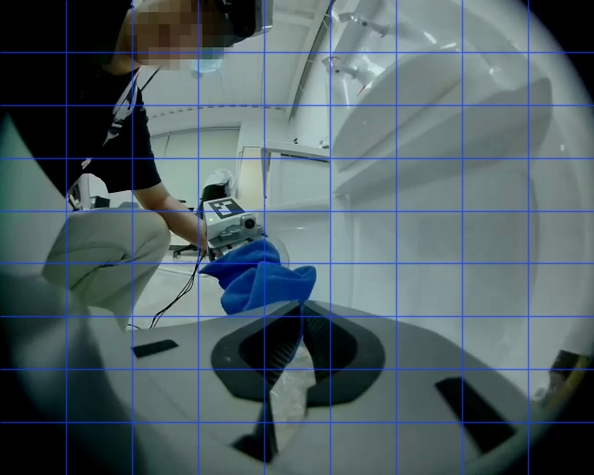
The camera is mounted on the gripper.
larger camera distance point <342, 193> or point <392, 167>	Point <342, 193>.
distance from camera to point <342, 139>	15.9 cm.
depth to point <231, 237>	24.0 cm.
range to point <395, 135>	10.0 cm.
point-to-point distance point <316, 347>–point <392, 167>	18.5 cm.
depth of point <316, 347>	8.4 cm.
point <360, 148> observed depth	14.7 cm.
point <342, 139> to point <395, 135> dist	7.5 cm.
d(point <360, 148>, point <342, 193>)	10.5 cm.
